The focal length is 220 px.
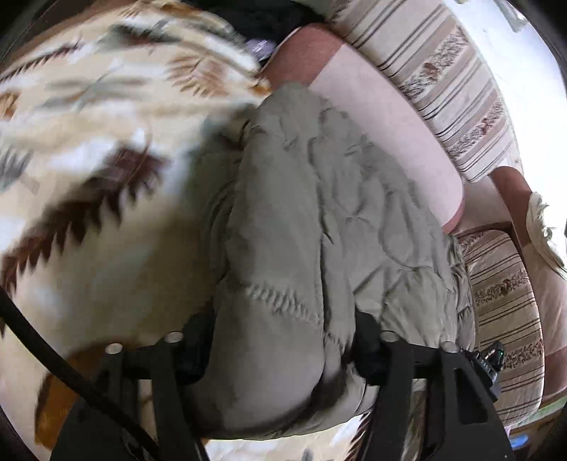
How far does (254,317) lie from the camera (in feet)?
0.232

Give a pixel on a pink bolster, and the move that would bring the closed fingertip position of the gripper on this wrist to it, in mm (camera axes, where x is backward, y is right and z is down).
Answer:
[383,117], offset (-270, 228, -305)

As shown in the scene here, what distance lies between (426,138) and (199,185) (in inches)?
22.69

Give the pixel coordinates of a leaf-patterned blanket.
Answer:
(89, 160)

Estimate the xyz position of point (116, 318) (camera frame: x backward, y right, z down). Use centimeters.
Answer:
(-11.0, -11.3, 5.6)

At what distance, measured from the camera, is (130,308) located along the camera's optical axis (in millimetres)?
119

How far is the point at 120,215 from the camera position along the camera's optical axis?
13.3 cm

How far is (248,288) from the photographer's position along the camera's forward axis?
0.254 ft

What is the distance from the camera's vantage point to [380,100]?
38.2 centimetres

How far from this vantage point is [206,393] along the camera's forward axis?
5.9 cm

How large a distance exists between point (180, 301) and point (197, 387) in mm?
93

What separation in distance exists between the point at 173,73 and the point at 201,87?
0.166 feet

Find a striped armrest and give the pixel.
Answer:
[503, 319]

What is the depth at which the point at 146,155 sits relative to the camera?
160 millimetres

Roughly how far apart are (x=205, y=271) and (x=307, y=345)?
0.117 meters

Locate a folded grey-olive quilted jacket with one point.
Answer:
[319,213]

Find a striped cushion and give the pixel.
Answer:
[454, 71]

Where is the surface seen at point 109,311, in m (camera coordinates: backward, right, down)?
(-0.108, -0.119, 0.051)

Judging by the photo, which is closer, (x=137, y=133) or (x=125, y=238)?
(x=125, y=238)

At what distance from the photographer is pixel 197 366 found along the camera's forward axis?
2.56 inches

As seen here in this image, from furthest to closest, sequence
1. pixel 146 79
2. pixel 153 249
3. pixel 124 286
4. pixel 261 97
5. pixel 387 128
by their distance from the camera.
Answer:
pixel 387 128 > pixel 261 97 > pixel 146 79 > pixel 153 249 > pixel 124 286

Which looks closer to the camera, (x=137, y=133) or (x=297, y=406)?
(x=297, y=406)
